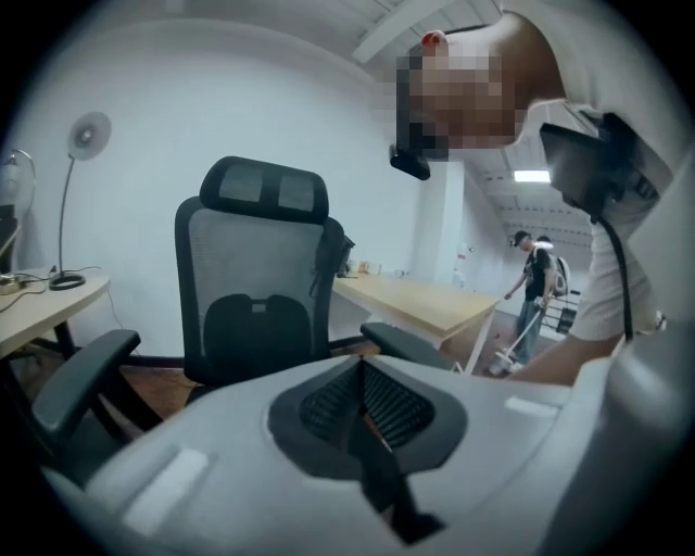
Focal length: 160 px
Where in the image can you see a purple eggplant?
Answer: no purple eggplant in this image
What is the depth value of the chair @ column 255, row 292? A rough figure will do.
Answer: 15 inches
